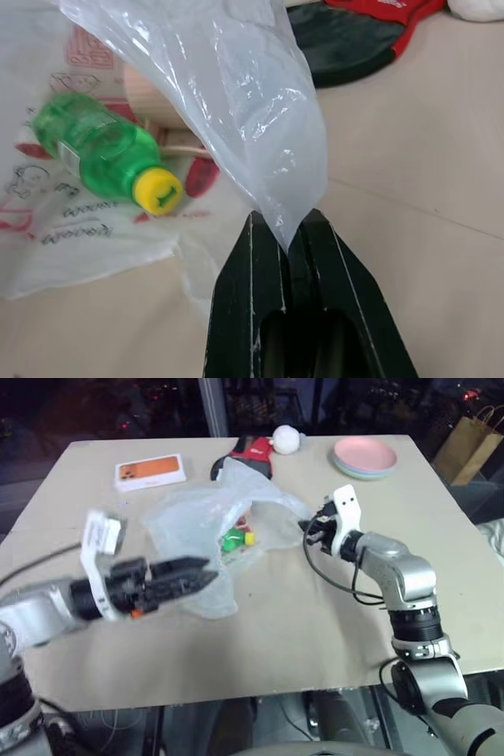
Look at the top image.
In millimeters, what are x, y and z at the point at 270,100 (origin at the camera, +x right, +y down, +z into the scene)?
(7, -28, 98)

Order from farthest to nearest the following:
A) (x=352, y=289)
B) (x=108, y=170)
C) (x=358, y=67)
(x=358, y=67) > (x=108, y=170) > (x=352, y=289)

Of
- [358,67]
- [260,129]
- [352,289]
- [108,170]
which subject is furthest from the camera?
[358,67]

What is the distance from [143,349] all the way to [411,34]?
1.195ft

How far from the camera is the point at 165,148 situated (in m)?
0.243

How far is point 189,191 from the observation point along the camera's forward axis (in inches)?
8.82

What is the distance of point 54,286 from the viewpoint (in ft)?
0.641

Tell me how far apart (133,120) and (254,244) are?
0.218 metres

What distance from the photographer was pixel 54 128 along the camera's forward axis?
22.2 centimetres

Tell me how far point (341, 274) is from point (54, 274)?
204mm

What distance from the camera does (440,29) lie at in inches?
13.41

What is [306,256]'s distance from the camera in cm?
6.8

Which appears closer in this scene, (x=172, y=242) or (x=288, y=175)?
(x=288, y=175)

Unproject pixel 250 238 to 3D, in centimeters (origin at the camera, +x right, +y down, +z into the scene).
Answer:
(0.1, 1.1, 7.0)

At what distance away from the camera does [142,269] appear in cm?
19.5

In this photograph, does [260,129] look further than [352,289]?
Yes

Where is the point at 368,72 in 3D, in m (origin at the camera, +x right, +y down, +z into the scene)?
(0.113, -0.109, 0.288)

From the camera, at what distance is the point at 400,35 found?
1.016ft

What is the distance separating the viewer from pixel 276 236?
0.071 meters

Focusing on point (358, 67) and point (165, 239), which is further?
point (358, 67)

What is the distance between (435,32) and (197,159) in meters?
0.304

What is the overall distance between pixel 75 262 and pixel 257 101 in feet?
0.582

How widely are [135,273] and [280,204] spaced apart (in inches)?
5.87
